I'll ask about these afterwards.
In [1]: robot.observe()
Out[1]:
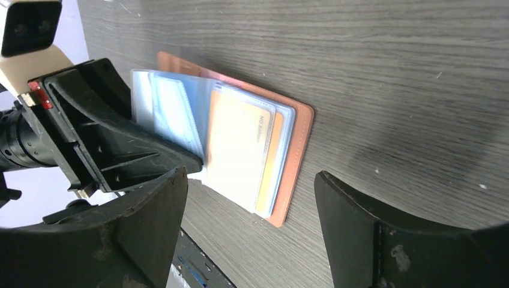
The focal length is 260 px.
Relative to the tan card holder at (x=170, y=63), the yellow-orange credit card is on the right in the image.
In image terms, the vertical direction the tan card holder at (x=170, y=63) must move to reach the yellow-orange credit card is down.
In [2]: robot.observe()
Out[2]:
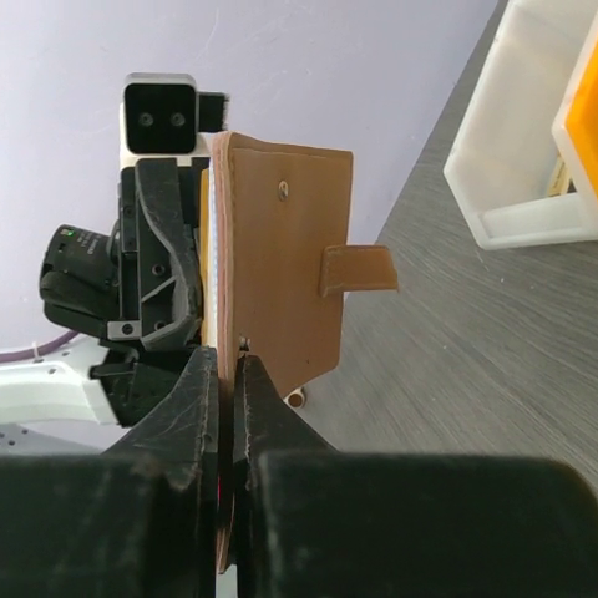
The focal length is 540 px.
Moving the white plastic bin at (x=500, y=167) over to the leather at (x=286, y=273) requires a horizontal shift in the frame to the left.
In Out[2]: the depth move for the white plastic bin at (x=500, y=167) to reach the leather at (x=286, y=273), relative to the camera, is closer
